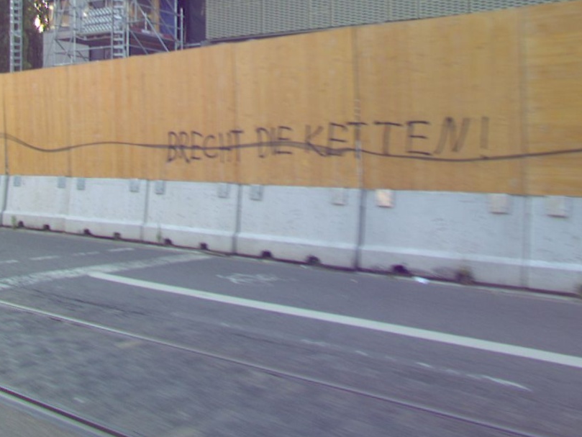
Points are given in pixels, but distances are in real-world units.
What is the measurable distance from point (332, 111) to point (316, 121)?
274mm

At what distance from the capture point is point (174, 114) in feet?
36.2

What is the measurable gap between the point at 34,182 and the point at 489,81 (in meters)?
8.80

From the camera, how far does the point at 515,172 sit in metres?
8.30

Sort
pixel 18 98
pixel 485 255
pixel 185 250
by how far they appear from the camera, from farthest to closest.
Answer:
pixel 18 98, pixel 185 250, pixel 485 255

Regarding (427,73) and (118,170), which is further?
(118,170)

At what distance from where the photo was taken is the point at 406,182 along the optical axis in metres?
8.98

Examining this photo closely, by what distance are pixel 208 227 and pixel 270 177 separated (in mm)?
1346

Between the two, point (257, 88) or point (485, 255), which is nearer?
point (485, 255)

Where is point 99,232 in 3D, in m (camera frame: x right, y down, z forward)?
(-3.29, 0.24, 12.13)

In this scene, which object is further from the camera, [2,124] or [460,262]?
[2,124]

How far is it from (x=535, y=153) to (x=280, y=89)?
3.36 m

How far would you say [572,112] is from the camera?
7855 mm

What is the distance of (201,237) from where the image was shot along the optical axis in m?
10.7

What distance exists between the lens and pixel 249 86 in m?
10.1

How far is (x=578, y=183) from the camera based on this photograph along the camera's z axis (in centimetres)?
793

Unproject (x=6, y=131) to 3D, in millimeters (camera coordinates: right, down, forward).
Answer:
(-5679, -1653, 13681)

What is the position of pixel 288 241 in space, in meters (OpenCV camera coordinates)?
(-0.05, 0.30, 9.86)

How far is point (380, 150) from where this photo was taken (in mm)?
9084

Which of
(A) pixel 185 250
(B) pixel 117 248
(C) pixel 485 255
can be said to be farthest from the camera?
(B) pixel 117 248

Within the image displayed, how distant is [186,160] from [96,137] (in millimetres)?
2210

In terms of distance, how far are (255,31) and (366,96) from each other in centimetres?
1755

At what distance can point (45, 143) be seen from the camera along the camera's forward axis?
13112 mm
